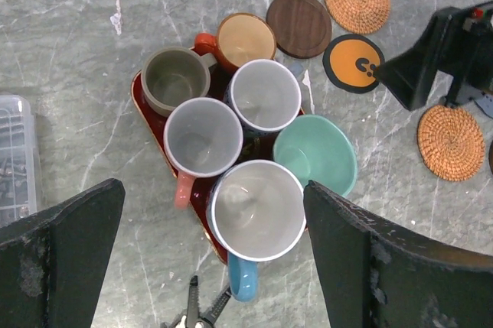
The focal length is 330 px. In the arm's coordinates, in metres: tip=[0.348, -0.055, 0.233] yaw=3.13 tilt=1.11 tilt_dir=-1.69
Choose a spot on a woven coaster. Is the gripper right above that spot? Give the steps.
Woven coaster: at (449, 134)
Spot straight below the gripper: (179, 200)
Error right in the picture ≈ 0.368 m
Error up in the picture ≈ 0.100 m
Picture right, in the arm's axes = (cos(yaw), sin(yaw)) = (cos(3.13), sin(3.13)) = (-1.000, 0.012)
Picture up, in the arm's axes = (-sin(yaw), cos(yaw)) = (-0.012, -1.000)
Move = error right × picture right + error up × picture up = 0.368 × (-1.000, 0.012) + 0.100 × (-0.012, -1.000) = (-0.369, -0.096) m
New position = tip + move = (0.348, -0.055) + (-0.369, -0.096) = (-0.021, -0.151) m
Distance to move = √((-0.369)² + (-0.096)²) = 0.381 m
Lined up (within 0.02 m)? 0.381 ≥ 0.02, so no
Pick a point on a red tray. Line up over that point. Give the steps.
Red tray: at (258, 147)
Spot straight below the gripper: (179, 200)
Error right in the picture ≈ 0.094 m
Error up in the picture ≈ 0.066 m
Picture right, in the arm's axes = (cos(yaw), sin(yaw)) = (cos(3.13), sin(3.13)) = (-1.000, 0.012)
Picture up, in the arm's axes = (-sin(yaw), cos(yaw)) = (-0.012, -1.000)
Move = error right × picture right + error up × picture up = 0.094 × (-1.000, 0.012) + 0.066 × (-0.012, -1.000) = (-0.095, -0.065) m
New position = tip + move = (0.348, -0.055) + (-0.095, -0.065) = (0.253, -0.120) m
Distance to move = √((-0.095)² + (-0.065)²) = 0.115 m
Lined up to begin with (within 0.02 m)? 0.115 ≥ 0.02, so no
